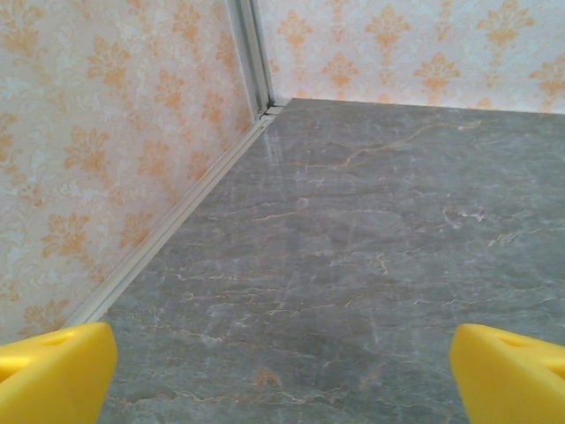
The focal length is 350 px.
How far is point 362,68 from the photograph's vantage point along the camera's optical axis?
536mm

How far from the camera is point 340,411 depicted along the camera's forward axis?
0.232m

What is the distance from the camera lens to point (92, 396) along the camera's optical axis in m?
0.089

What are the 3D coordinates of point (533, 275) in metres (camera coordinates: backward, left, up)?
(-0.280, -0.208, -0.051)

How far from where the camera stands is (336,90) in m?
0.578

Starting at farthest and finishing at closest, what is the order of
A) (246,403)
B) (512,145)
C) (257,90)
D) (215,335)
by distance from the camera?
(257,90) → (512,145) → (215,335) → (246,403)

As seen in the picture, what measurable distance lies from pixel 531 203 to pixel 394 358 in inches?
8.46

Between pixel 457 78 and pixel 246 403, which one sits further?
pixel 457 78

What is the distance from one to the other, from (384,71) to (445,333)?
40.6cm

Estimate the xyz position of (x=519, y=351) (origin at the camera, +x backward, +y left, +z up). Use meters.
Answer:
(-0.074, -0.052, -0.030)

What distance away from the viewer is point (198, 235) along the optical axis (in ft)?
1.260

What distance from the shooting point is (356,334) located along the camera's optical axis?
0.270 m

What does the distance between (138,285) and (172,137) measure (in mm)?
224

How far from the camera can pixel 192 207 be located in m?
0.437

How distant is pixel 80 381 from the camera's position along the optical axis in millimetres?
84

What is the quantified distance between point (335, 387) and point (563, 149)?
36.7 cm

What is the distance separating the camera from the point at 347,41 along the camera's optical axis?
1.708 ft

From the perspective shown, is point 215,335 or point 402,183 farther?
point 402,183

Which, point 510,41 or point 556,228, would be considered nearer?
point 556,228

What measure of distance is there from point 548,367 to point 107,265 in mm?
444

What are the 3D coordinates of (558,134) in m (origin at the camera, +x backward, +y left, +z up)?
(-0.405, -0.330, 0.092)

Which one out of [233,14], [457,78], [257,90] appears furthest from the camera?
[257,90]

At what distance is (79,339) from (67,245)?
34.0 cm
